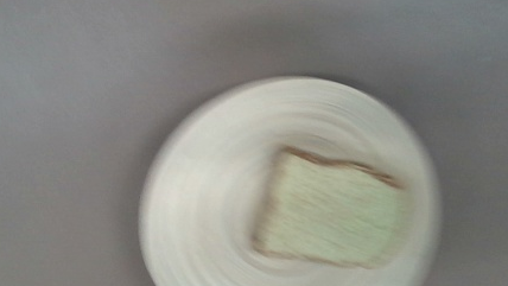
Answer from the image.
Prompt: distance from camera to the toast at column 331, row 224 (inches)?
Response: About 18.7 inches.

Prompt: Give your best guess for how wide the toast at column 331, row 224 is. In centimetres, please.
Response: It's about 15.2 centimetres across.

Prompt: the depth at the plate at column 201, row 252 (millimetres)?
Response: 481 millimetres or so.

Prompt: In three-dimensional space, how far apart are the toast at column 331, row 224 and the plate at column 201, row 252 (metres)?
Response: Straight line: 0.138 metres.

